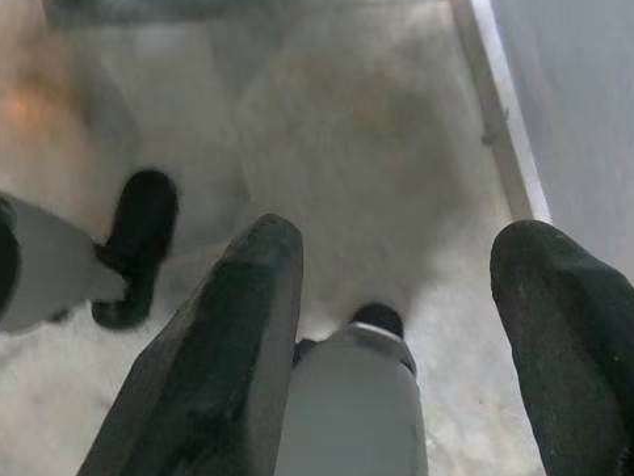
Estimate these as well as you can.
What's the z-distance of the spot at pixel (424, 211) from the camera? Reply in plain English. 0.595 m from the camera.
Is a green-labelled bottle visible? No.
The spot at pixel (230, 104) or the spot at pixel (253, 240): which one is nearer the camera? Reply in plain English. It's the spot at pixel (253, 240).
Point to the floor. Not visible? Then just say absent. (327, 99)
